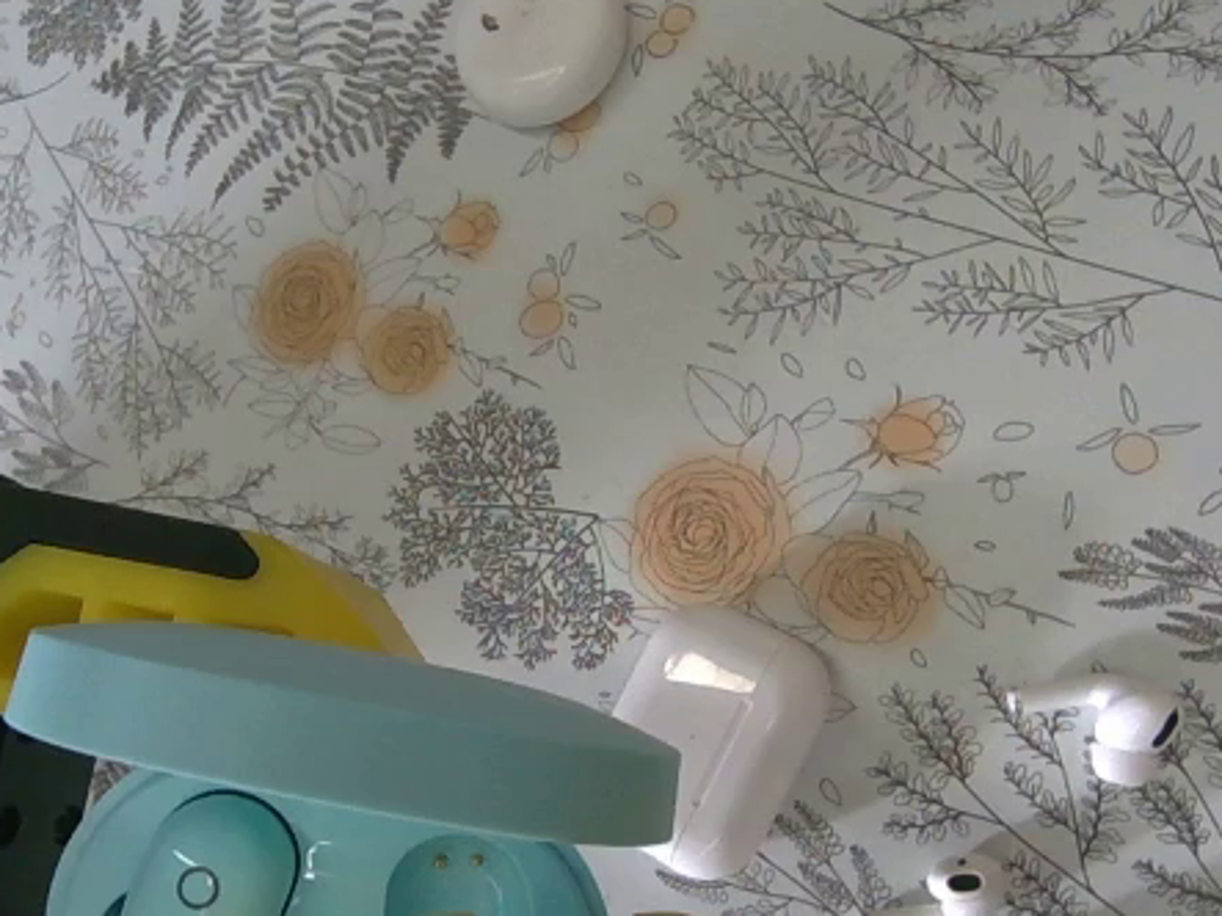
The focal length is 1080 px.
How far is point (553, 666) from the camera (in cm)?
28.1
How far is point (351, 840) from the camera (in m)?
0.109
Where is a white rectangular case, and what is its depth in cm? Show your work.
Pixel: (724, 738)
Edges: (618, 698), (793, 786)
Size in pixels = √((793 - 618)² + (786 - 698)²) = 196 px
Real size ≈ 4.4 cm
Depth = focal length · real size / size in pixels = 1080 · 4.4 / 196 = 24.2 cm
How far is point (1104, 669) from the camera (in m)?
0.234
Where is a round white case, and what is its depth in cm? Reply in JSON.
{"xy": [542, 34], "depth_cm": 29.2}
